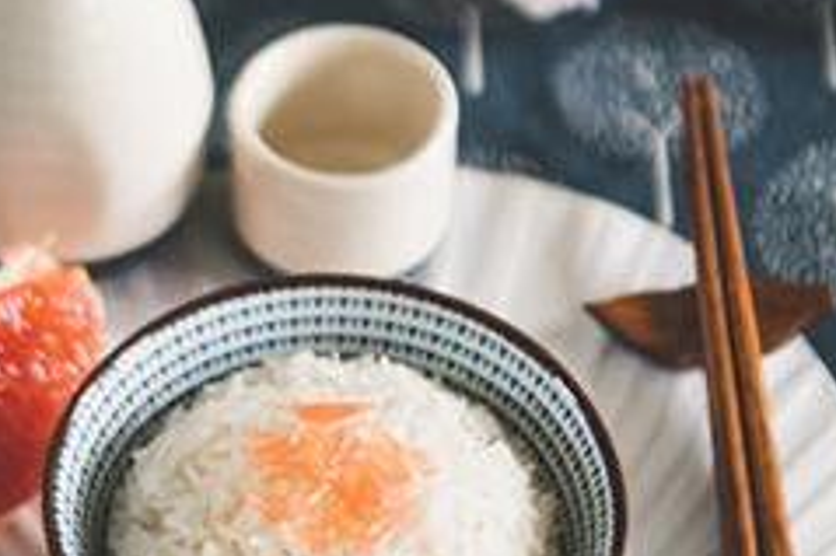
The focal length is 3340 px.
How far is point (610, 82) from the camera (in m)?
0.832
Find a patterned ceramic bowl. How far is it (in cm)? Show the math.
Pixel: (348, 333)
Edge pixels: (47, 508), (620, 487)
Apparent span = √((620 - 47)² + (508 - 487)²) = 573 px
Actual span ≈ 12.0 cm
Depth = focal length × actual span / apparent span = 3340 × 12.0 / 573 = 69.9 cm
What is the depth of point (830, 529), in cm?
73.0
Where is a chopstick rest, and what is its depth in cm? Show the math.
Pixel: (683, 330)
Edge pixels: (603, 326), (834, 309)
Apparent span = √((834 - 603)² + (326 - 309)²) = 232 px
Actual span ≈ 5.2 cm
Depth = focal length × actual span / apparent span = 3340 × 5.2 / 232 = 74.9 cm
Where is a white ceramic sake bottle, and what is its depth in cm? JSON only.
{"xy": [54, 5], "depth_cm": 73.6}
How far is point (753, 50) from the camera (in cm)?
84.0
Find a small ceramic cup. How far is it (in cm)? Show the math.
Pixel: (341, 152)
Edge pixels: (337, 271), (348, 26)
Apparent span = √((348 - 337)² + (271 - 26)²) = 245 px
Actual span ≈ 5.6 cm
Depth = focal length × actual span / apparent span = 3340 × 5.6 / 245 = 76.3 cm
